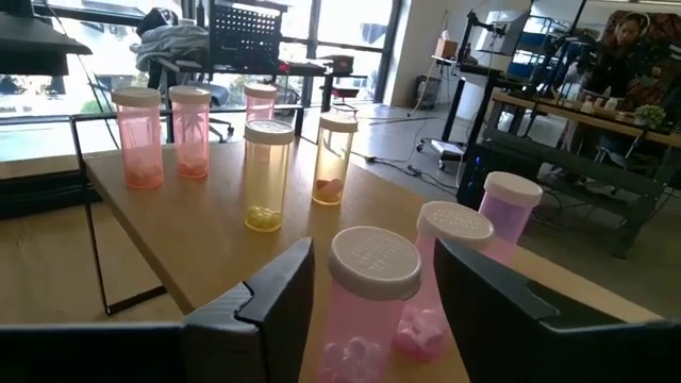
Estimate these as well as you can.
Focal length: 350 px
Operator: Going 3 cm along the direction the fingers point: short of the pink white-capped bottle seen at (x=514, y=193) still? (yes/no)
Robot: Yes
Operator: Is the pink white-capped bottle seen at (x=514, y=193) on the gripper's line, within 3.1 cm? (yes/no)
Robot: No
